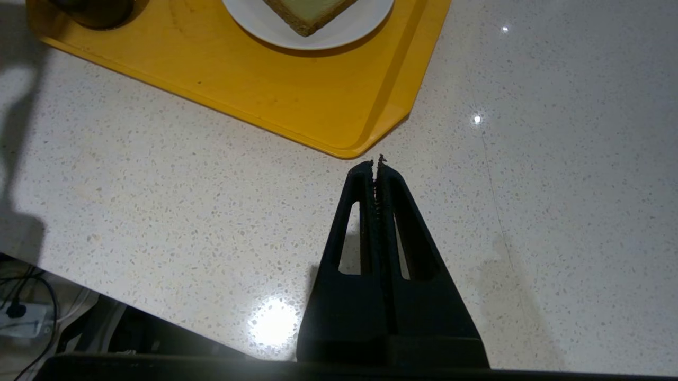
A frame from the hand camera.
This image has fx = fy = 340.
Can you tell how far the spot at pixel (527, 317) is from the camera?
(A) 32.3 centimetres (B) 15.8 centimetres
A
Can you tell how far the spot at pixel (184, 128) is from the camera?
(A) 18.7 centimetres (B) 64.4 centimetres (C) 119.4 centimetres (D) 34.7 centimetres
D
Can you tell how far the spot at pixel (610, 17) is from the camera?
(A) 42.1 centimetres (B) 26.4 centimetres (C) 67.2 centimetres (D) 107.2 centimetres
A
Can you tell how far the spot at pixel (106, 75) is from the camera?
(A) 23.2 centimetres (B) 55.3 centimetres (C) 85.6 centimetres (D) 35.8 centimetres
D
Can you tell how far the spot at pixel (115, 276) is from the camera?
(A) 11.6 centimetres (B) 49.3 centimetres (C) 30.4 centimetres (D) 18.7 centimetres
C
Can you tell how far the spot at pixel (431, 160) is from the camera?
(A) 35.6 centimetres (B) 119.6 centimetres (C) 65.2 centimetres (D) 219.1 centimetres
A
